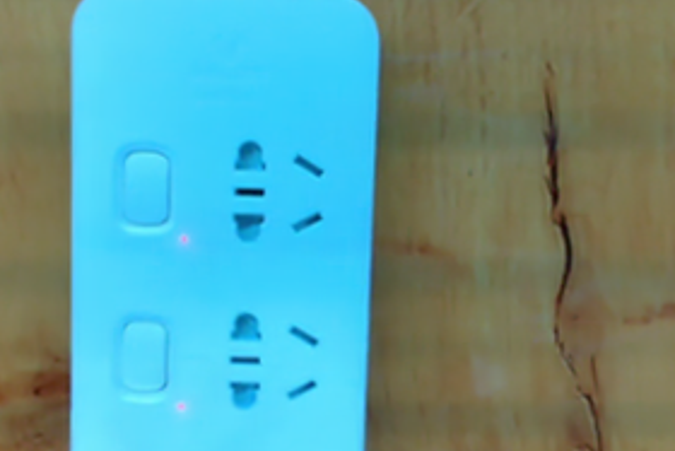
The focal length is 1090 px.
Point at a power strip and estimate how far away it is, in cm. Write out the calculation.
Position in the image: (227, 63)
Edge pixels: (73, 241), (369, 245)
Apparent span = sqrt((369 - 73)^2 + (245 - 241)^2) = 296 px
Real span: about 7.2 cm
Distance = focal length * real span / apparent span = 1090 * 7.2 / 296 = 26.5 cm
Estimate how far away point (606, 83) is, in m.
0.287
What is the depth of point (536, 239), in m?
0.293
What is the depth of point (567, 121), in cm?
28.9
